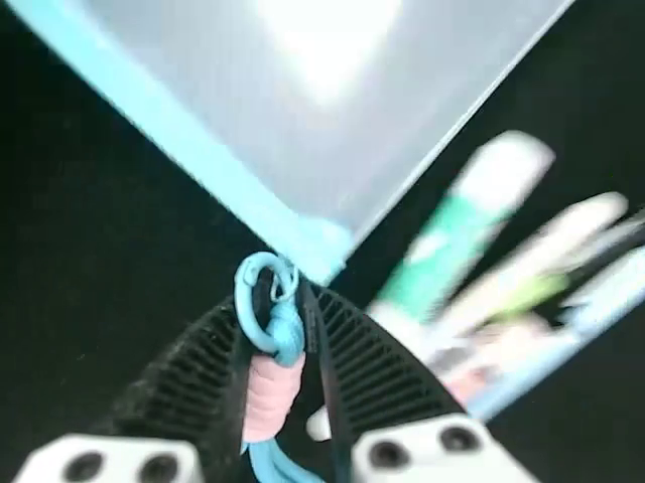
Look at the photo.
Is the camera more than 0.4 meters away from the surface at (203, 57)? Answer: No.
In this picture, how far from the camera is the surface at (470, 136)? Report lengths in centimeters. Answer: 17.8
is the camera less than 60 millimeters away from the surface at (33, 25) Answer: No.
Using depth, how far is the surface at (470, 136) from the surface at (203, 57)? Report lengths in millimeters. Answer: 103
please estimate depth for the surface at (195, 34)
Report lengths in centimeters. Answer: 15.6
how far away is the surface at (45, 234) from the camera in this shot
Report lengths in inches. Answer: 6.3
